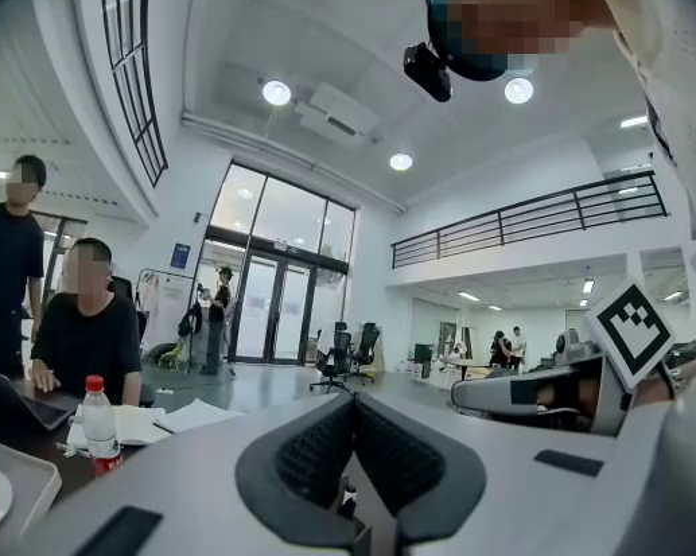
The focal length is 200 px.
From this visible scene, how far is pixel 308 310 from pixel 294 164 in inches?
148.55

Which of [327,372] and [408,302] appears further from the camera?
[408,302]

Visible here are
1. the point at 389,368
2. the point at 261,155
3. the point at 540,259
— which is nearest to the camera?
the point at 540,259

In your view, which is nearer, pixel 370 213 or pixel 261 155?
pixel 261 155

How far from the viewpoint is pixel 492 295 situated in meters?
5.44

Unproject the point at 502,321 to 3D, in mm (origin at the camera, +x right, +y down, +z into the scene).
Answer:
(5552, 1464, 6111)

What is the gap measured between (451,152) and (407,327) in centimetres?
529.6

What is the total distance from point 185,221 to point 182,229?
177 millimetres

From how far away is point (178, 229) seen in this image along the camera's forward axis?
10.999ft

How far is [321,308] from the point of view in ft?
17.22

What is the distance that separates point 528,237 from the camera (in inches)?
122.34

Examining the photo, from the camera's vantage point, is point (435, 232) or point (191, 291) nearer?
point (191, 291)

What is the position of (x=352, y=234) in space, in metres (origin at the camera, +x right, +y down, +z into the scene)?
(0.119, -1.312, 6.123)

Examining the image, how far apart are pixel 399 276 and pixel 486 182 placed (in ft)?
11.20

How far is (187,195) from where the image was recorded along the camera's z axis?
3499 millimetres

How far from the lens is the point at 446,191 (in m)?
5.13

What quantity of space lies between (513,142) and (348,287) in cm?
554.8

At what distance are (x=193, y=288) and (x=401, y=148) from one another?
590.3cm

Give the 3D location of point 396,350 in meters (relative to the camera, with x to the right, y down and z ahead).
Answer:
(1.505, 2.251, 5.952)

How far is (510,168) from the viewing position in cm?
368.2

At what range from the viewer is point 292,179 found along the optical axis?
5.10 meters

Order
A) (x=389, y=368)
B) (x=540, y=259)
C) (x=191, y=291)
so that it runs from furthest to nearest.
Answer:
(x=389, y=368) > (x=191, y=291) > (x=540, y=259)

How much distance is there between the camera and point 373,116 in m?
3.85
